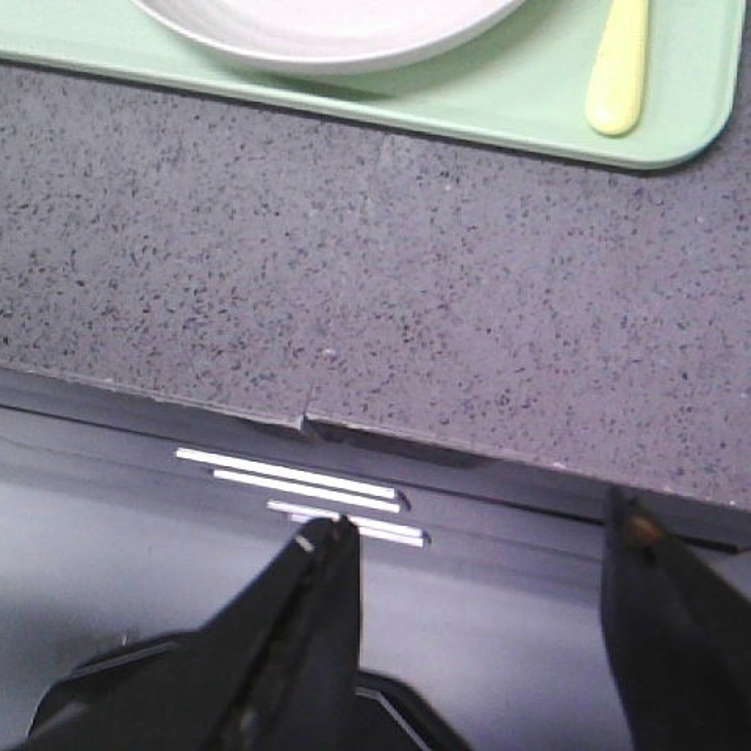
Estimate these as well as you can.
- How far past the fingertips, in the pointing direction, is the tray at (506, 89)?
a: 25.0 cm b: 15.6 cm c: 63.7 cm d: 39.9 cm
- a
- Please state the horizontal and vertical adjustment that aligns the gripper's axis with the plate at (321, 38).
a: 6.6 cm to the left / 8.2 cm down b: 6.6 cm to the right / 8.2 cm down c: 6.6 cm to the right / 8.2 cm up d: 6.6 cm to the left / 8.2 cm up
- d
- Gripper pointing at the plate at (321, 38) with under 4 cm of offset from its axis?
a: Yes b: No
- b
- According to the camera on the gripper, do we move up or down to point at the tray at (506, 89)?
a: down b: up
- b
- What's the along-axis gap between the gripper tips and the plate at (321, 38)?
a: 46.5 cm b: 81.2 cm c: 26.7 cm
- c
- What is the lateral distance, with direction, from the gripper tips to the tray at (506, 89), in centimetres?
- 1.4 cm to the right
